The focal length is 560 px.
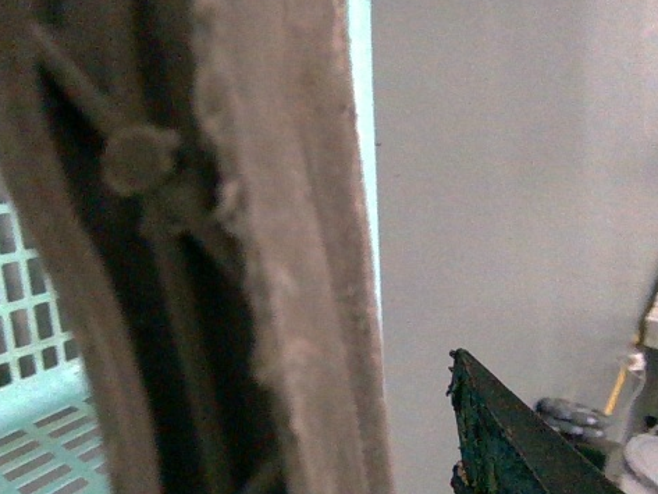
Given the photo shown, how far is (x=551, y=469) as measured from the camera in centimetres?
7.2

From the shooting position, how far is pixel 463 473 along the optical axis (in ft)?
0.30

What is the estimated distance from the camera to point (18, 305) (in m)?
0.33

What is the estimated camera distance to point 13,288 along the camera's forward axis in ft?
1.06

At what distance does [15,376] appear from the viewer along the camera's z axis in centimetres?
32.4

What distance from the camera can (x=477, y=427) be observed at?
0.09m

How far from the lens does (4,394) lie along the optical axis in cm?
31.5
